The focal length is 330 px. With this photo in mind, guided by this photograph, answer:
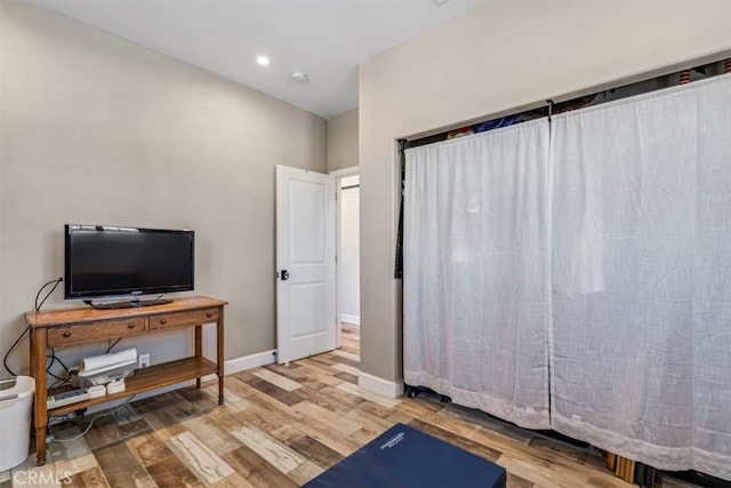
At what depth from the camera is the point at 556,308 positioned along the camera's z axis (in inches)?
80.4

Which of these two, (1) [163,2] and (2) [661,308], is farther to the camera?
(1) [163,2]

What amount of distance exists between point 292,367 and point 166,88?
2940 mm

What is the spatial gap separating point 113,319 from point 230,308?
1.24m

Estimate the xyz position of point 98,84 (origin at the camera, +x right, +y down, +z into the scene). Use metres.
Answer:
(-2.08, -1.25, 2.58)

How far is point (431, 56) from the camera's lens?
102 inches

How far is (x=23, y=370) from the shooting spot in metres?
2.24

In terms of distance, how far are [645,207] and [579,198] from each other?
308 millimetres

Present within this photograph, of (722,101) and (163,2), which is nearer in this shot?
(722,101)

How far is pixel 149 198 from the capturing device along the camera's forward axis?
2.82 metres

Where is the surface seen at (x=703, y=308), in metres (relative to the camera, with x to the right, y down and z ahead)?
(1.63, 0.31, 1.60)

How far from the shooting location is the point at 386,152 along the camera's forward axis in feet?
9.46

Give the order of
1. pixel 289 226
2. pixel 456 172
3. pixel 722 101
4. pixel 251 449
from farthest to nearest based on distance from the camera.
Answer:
pixel 289 226 > pixel 456 172 > pixel 251 449 > pixel 722 101

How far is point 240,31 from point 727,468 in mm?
3979

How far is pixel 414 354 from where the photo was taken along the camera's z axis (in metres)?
2.74

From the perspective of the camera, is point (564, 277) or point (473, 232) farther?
point (473, 232)

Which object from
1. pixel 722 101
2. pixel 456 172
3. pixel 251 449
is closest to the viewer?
pixel 722 101

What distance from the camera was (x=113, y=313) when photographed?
220 centimetres

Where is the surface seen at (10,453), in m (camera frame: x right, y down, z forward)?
(-1.98, 1.17, 1.85)

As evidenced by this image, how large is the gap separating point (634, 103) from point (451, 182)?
112 cm

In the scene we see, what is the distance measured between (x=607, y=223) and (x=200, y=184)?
3.23 meters

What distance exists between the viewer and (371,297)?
2971mm

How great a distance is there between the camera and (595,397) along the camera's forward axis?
1896 mm
